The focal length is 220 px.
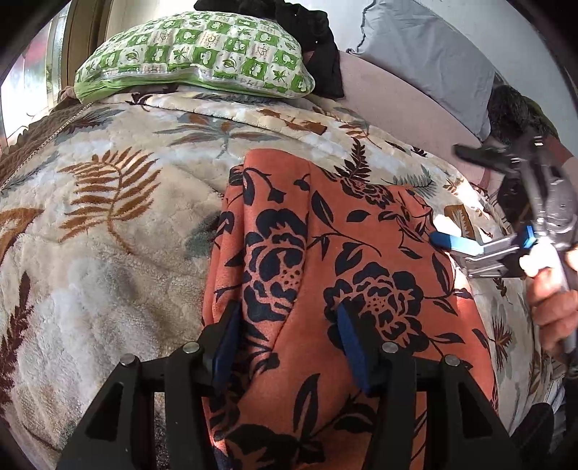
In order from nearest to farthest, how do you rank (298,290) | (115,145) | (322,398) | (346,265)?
(322,398)
(298,290)
(346,265)
(115,145)

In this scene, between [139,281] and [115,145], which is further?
[115,145]

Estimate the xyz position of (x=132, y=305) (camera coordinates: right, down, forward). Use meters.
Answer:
(-0.090, 0.033, 0.102)

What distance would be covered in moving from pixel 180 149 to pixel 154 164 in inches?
1.63

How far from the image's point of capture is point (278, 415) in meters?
0.07

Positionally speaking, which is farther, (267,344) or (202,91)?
(202,91)

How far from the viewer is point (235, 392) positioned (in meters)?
0.08

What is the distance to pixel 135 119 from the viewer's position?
0.25m

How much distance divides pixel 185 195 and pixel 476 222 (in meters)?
0.61

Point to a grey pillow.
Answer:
(426, 61)

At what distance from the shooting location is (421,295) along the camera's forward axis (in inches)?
5.21

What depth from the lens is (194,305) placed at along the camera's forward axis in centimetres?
12.2

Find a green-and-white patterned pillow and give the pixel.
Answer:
(195,54)

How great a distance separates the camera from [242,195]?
0.13 meters

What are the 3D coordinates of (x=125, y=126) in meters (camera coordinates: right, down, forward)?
(-0.247, -0.185, 0.229)

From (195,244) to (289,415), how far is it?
125 millimetres

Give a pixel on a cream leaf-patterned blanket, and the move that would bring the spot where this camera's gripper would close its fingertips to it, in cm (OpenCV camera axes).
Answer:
(119, 224), offset (-12.6, -5.3, -0.1)

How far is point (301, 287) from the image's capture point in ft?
0.35

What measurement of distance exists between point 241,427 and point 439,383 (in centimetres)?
7.7

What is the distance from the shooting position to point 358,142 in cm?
36.9
